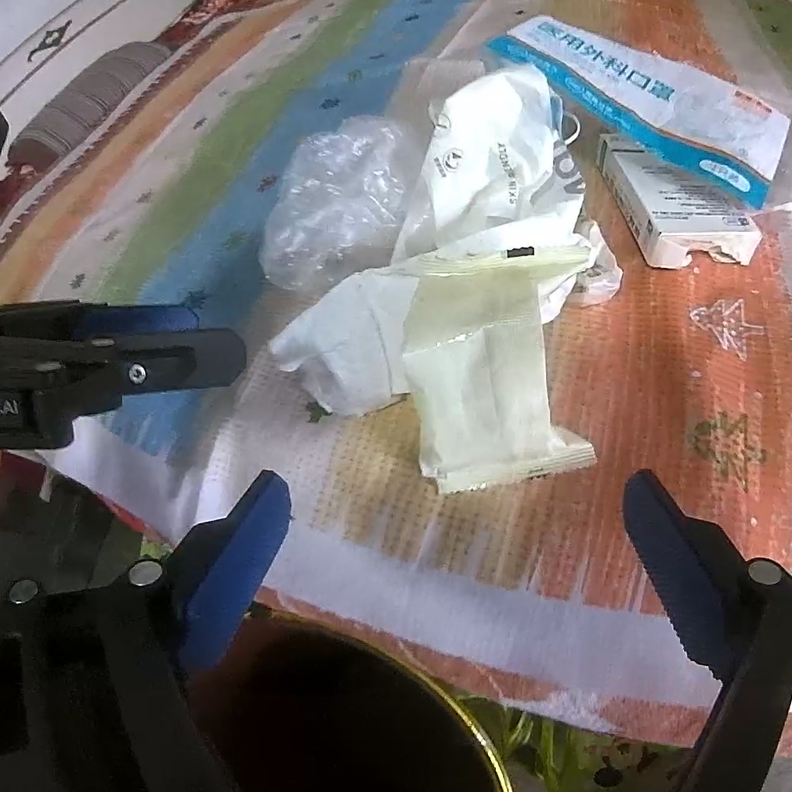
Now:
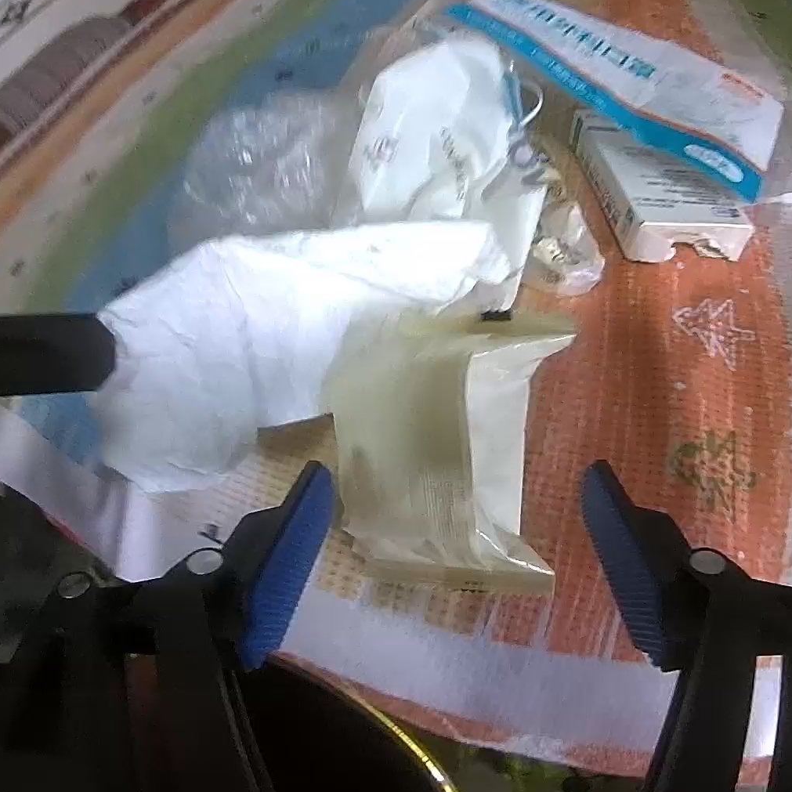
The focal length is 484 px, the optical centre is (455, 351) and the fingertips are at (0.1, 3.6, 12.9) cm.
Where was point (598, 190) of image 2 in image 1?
[622, 206]
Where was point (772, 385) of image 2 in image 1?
[780, 372]
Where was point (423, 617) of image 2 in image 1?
[475, 576]
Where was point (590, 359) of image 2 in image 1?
[617, 352]
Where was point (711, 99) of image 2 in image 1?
[724, 116]
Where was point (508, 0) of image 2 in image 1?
[542, 30]
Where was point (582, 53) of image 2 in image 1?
[609, 78]
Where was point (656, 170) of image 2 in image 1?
[673, 186]
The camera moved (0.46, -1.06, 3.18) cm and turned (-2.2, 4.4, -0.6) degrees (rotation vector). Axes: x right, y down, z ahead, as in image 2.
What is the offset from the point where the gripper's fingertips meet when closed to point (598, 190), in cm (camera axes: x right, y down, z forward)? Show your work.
Match in image 1: (622, 206)
Lens distortion: too large to triangulate
Depth by eye ≈ 23.6 cm
Right of the camera ≈ 7.5 cm
Down from the camera ≈ -8.4 cm
Offset = (right, down, depth) − fingertips = (7.5, -8.4, 23.6) − (0.1, 3.6, 12.9) = (7.4, -12.0, 10.7) cm
Would closing now pinch that exact spot? no
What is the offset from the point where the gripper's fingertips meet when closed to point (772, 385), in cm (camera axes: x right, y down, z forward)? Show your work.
Match in image 1: (780, 372)
Lens distortion: too large to triangulate
Depth by eye ≈ 18.2 cm
Right of the camera ≈ 14.2 cm
Down from the camera ≈ 1.5 cm
Offset = (right, down, depth) − fingertips = (14.2, 1.5, 18.2) − (0.1, 3.6, 12.9) = (14.1, -2.1, 5.3) cm
Would closing now pinch that exact spot? no
